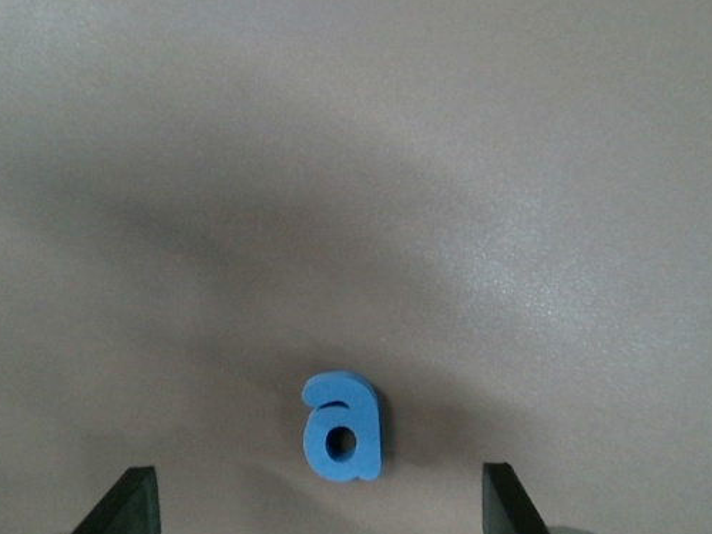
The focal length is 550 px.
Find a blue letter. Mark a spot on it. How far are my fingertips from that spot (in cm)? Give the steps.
Where the fingertips would meet: at (321, 473), depth ≈ 16.4 cm
Blue letter: at (341, 398), depth ≈ 16.6 cm
Forward = object depth − fingertip depth = 16.6 − 16.4 = 0.2 cm
Right of the fingertips ≈ 0.6 cm
Down from the fingertips ≈ -2.2 cm
Total distance = √(forward² + right² + down²) = √(0.2² + 0.6² + (-2.2)²) = 2.3 cm
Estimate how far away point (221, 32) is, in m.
0.164
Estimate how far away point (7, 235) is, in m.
0.170
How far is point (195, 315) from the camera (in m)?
0.172
